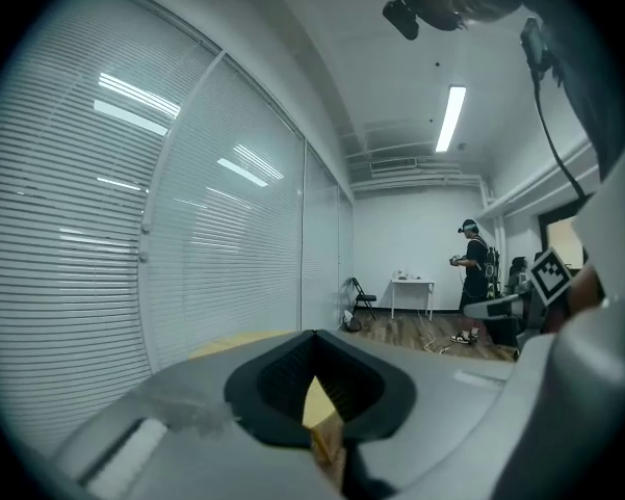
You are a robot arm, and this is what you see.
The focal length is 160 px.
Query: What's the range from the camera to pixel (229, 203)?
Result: 78 cm
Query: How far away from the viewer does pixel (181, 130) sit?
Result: 49 cm
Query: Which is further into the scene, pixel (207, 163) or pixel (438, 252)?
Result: pixel (438, 252)
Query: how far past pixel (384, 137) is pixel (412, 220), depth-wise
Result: 66 cm
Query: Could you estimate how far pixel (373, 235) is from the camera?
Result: 337 cm
